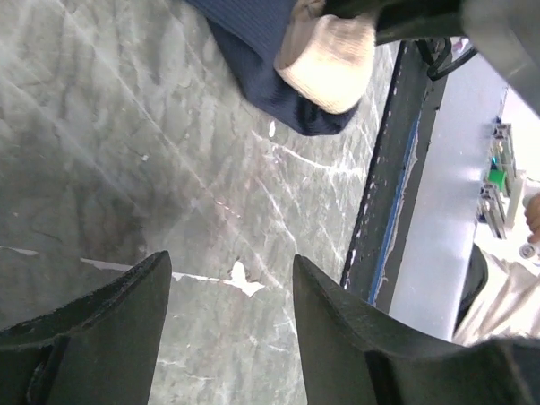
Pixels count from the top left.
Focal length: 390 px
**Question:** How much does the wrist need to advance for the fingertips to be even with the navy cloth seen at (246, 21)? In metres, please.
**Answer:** approx. 0.075 m

